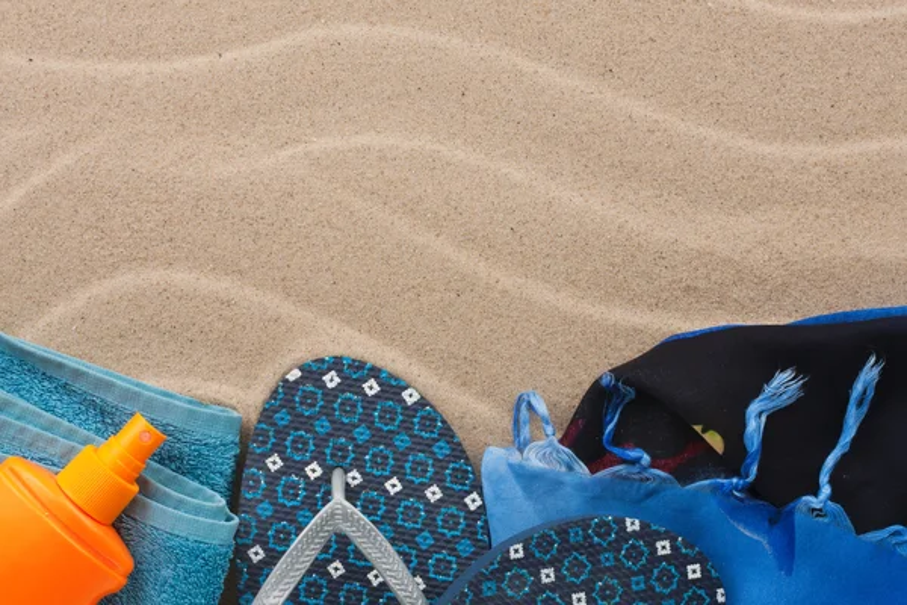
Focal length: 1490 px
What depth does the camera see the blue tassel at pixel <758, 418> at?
61.4 centimeters
